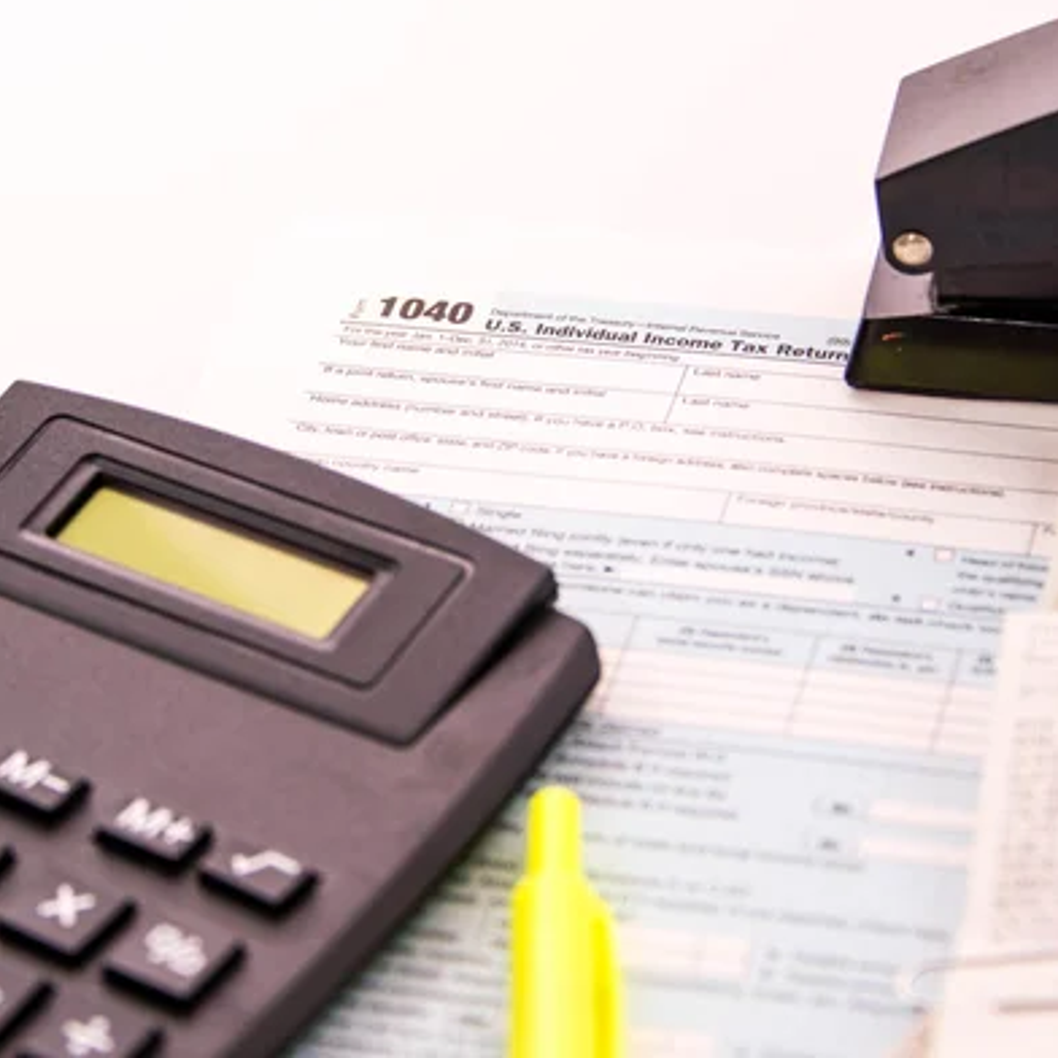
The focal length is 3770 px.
longest dimension the yellow display screen
Give it in metres. Leave out the unit. 0.041
the depth at the yellow display screen, in metres? Leave out the unit. 0.526
